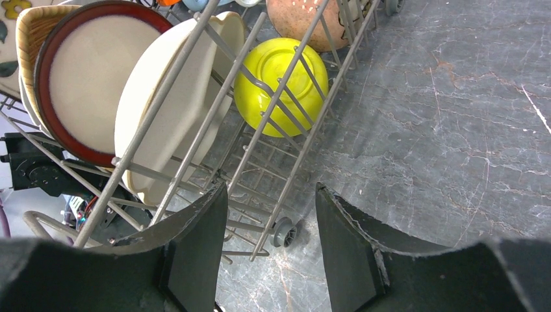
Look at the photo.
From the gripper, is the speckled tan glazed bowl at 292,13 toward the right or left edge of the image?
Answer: right
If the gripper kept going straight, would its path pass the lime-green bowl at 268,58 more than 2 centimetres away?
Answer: Yes.
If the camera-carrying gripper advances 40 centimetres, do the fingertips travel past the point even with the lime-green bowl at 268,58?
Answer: Yes.
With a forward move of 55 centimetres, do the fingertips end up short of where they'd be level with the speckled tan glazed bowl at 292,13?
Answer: No.
